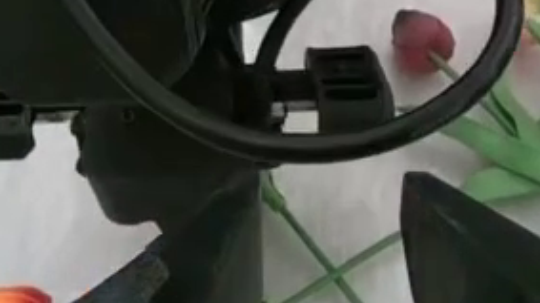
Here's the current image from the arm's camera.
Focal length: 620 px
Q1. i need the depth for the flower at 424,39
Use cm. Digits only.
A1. 36.1

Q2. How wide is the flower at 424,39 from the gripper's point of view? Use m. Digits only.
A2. 0.035

